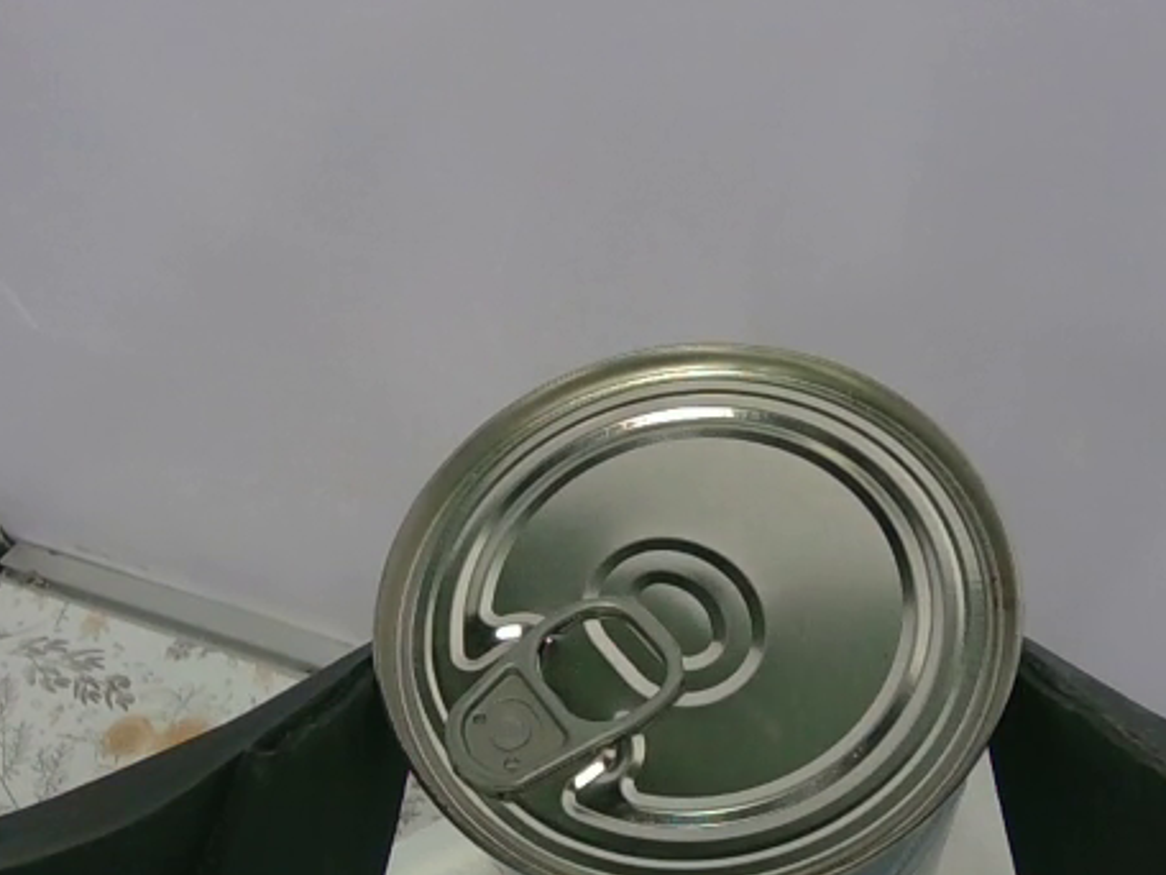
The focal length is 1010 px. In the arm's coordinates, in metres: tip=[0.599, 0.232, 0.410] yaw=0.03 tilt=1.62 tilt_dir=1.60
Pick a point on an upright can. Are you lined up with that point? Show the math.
Upright can: pixel (699, 594)
Where the gripper would land if lowered vertically: (702, 656)
Offset right in the image: about 0.001 m
Offset up in the image: about -0.003 m
Image right, in the arm's axes = (cos(yaw), sin(yaw)) = (cos(0.03), sin(0.03)) = (1.000, 0.030)
Image up, in the arm's axes = (-sin(yaw), cos(yaw)) = (-0.030, 1.000)
Move = offset right * image right + offset up * image up = 0.001 * (1.000, 0.030) + (-0.003) * (-0.030, 1.000) = (0.001, -0.003) m
New position = tip + move = (0.599, 0.232) + (0.001, -0.003) = (0.600, 0.229) m
Distance to move = sqrt(0.001^2 + (-0.003)^2) = 0.003 m
Lined up (within 0.02 m)? 0.003 < 0.02, so yes
